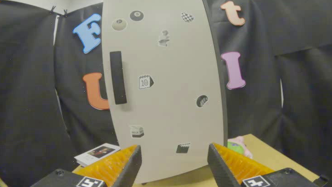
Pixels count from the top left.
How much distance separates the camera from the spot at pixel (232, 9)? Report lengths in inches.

36.4 inches

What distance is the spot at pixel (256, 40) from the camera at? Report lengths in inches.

36.5 inches

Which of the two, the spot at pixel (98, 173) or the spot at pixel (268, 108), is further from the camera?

the spot at pixel (268, 108)

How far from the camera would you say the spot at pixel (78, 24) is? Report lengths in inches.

36.5 inches

